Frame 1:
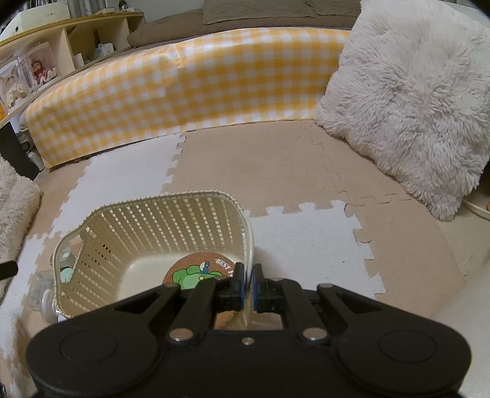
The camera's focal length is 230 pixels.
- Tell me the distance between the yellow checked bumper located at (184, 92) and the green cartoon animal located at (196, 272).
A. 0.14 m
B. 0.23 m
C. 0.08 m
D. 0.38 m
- D
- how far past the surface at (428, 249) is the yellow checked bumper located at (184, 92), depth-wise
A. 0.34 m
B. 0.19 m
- B
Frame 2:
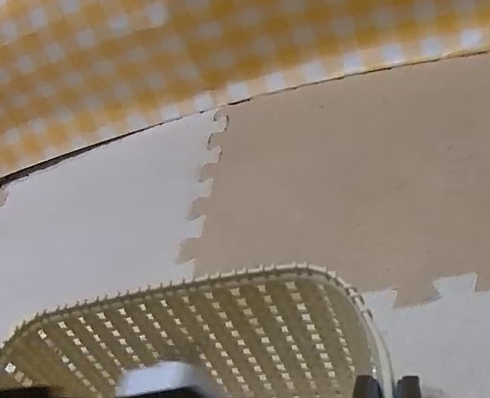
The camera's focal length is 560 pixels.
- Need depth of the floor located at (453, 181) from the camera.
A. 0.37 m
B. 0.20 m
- A
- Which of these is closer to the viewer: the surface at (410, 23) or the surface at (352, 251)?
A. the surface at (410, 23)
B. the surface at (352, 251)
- B
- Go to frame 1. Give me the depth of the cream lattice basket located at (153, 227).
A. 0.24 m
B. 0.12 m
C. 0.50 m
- A
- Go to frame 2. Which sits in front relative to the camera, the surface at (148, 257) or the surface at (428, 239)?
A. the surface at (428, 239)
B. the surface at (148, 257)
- A
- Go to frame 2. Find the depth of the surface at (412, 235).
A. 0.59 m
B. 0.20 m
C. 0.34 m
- C
